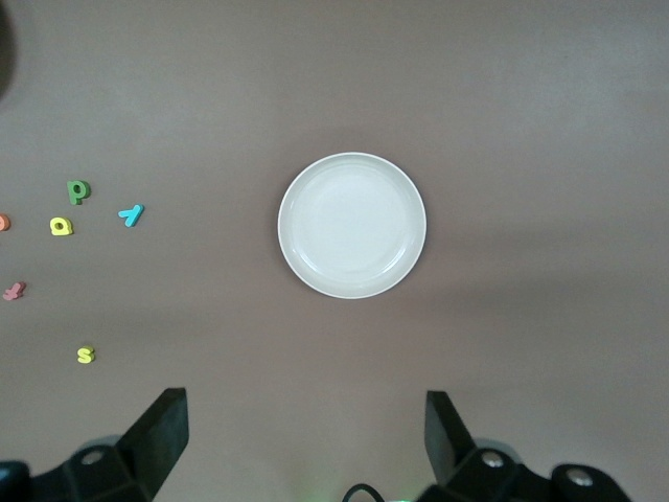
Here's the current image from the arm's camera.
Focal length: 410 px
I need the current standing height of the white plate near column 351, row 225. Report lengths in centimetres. roughly 1.7 cm
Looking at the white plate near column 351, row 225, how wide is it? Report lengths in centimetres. roughly 19.9 cm
